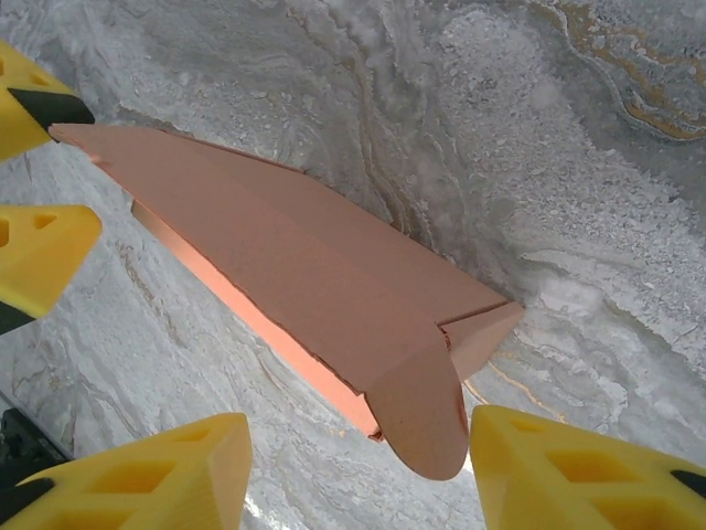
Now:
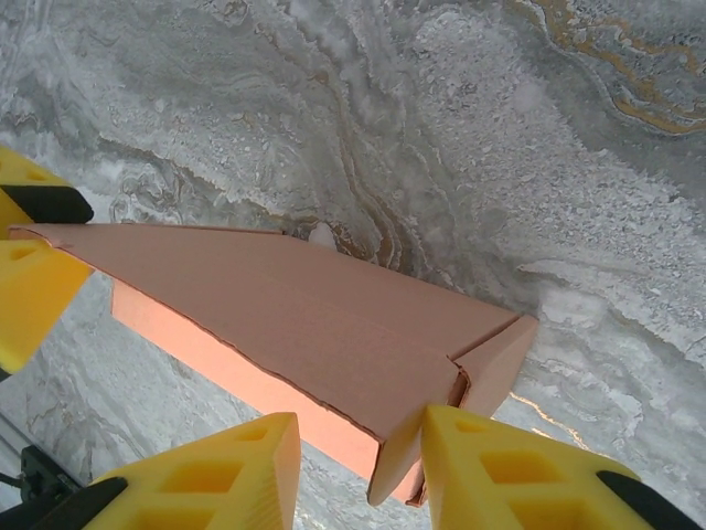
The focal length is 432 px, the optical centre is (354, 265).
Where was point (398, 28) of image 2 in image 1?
[427, 22]
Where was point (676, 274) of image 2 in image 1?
[670, 270]
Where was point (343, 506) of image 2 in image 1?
[328, 480]
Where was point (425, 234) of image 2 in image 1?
[434, 219]
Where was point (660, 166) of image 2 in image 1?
[663, 168]
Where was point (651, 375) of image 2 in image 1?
[638, 365]
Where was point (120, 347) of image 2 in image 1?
[118, 313]
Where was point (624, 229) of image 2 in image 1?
[625, 225]
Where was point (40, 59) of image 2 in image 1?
[66, 25]
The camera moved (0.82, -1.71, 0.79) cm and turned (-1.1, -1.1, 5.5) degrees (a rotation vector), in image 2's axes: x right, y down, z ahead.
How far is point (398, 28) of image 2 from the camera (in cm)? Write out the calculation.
In image 1: (427, 22)
Lens distortion: small
Corrected for the turn = (427, 22) rotated by (1.1, 1.1, -5.5) degrees = (412, 4)
Disparity in y = 4 − 28 = -24 px
Pixels from centre = 4 − 265 = -261 px
Depth = (focal length × move down − pixels from centre × move ahead) / disparity = (432 × (-1.71) − (-261) × 0.79) / (-24) = (-738.72 − (-206.19)) / (-24) = -532.53 / (-24) = 22.2 cm
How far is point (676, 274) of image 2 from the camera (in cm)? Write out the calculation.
In image 1: (670, 270)
Lens distortion: small
Corrected for the turn = (670, 270) rotated by (1.1, 1.1, -5.5) degrees = (682, 231)
Disparity in y = 231 − 274 = -43 px
Pixels from centre = 231 − 265 = -34 px
Depth = (focal length × move down − pixels from centre × move ahead) / disparity = (432 × (-1.71) − (-34) × 0.79) / (-43) = (-738.72 − (-26.86)) / (-43) = -711.86 / (-43) = 16.6 cm
